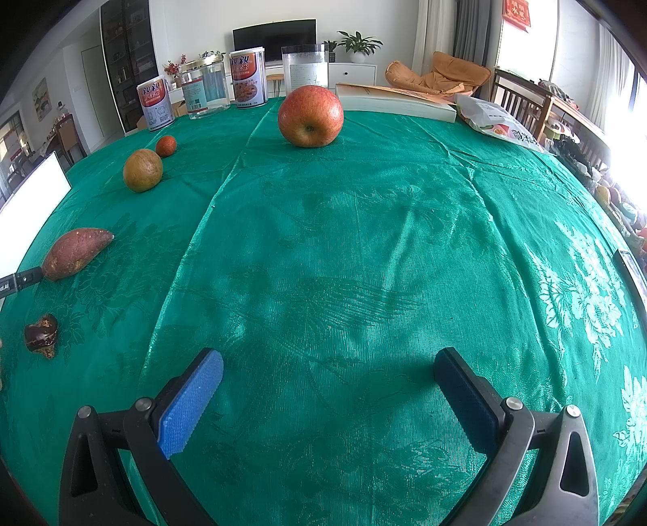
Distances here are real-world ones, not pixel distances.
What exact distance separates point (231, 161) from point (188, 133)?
0.614ft

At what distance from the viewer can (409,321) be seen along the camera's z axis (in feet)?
0.407

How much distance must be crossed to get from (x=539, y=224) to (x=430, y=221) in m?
0.136

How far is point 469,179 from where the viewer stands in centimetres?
21.2

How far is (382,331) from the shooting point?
12.1 centimetres

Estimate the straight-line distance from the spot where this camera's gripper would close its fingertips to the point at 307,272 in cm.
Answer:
4.3

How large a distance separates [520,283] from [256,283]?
175 mm

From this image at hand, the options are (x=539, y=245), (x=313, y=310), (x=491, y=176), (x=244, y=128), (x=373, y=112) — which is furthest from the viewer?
(x=373, y=112)

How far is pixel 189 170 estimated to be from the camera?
0.226 meters

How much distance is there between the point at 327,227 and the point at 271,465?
0.466 feet

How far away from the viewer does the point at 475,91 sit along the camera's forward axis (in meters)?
1.435

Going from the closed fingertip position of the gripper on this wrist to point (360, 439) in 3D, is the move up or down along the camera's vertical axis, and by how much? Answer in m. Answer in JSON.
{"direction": "down", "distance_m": 0.033}

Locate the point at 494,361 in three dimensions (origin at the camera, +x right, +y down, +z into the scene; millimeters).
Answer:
(90, 45, 107)

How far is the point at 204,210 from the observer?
0.589 feet

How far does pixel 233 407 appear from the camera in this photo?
0.097 metres

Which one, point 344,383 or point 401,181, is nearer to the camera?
point 344,383

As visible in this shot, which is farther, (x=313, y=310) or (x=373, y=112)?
(x=373, y=112)

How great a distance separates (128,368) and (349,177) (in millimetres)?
217

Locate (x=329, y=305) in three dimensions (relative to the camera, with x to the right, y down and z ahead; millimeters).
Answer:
(1, 14, 130)

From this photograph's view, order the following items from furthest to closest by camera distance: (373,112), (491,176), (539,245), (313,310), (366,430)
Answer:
(373,112)
(491,176)
(539,245)
(313,310)
(366,430)

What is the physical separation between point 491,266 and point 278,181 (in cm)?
18.0

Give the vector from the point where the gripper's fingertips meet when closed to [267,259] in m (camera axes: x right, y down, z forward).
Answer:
(-0.037, -0.048, 0.019)

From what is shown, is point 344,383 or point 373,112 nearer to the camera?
point 344,383

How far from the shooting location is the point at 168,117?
36.1 centimetres

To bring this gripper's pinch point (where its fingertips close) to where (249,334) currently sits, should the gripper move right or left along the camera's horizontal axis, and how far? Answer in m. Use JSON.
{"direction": "left", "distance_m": 0.041}

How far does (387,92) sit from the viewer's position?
33.1cm

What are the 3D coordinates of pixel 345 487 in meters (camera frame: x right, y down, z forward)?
(0.007, 0.088, 0.077)
